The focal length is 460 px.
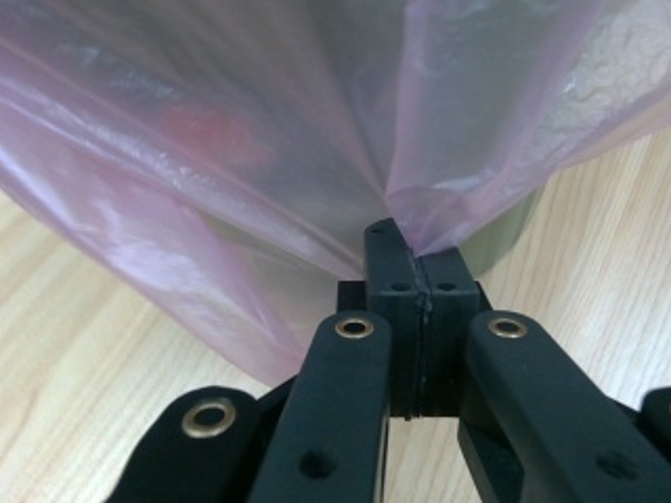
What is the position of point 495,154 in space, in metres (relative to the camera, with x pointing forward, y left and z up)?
(0.138, -0.050, 0.030)

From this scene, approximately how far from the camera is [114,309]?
0.218 m

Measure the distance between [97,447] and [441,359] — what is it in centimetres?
15.8

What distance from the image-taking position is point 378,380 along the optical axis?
0.063 meters

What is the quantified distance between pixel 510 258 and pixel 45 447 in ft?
0.666

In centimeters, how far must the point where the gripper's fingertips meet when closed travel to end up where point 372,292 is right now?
2.8

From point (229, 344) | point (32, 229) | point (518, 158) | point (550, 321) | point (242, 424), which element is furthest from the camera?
point (32, 229)

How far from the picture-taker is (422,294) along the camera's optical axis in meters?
0.086

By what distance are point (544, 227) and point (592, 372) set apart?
0.065m

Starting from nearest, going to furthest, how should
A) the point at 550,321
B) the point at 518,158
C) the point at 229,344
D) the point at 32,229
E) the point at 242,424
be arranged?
the point at 242,424 → the point at 518,158 → the point at 550,321 → the point at 229,344 → the point at 32,229

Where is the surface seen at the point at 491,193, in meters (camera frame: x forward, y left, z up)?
(0.140, -0.049, 0.018)

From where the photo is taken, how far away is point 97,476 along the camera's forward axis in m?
0.176

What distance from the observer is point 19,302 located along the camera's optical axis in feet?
0.766

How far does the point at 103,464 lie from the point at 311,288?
0.339ft

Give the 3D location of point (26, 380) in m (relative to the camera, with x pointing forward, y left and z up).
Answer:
(0.207, 0.135, -0.056)

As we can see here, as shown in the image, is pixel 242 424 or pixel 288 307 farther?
pixel 288 307

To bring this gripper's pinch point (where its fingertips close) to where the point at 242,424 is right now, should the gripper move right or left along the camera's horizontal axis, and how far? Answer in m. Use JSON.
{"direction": "left", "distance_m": 0.029}

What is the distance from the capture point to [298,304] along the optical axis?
19.6 centimetres

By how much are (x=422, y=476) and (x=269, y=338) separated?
3.13 inches

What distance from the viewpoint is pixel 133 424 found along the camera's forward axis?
0.605ft

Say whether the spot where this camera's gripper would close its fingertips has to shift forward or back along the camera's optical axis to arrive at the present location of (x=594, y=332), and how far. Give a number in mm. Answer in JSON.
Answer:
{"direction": "forward", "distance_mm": 50}

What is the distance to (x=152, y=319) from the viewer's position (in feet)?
0.690

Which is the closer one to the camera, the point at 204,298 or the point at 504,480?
the point at 504,480

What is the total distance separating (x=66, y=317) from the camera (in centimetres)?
22.2

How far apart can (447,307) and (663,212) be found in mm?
156

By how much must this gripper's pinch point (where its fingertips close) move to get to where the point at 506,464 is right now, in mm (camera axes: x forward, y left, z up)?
(-45, -8, -25)

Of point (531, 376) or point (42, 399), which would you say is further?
point (42, 399)
